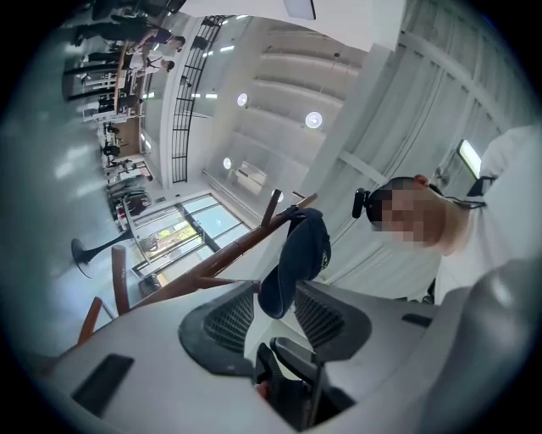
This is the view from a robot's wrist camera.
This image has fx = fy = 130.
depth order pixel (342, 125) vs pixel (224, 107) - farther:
pixel (224, 107)
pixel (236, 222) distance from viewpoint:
5.81 meters
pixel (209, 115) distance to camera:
4.92 meters
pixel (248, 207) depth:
5.69 meters
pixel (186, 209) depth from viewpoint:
5.07 meters
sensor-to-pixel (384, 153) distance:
1.17 meters
